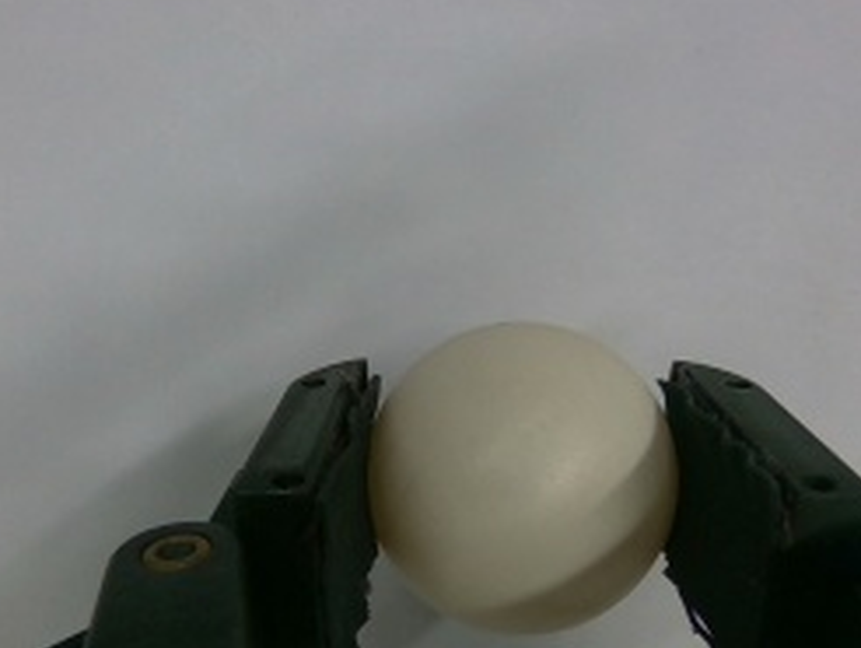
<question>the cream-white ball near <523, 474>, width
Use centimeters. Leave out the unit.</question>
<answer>3.3</answer>
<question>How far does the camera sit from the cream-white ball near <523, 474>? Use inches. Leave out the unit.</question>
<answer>3.0</answer>
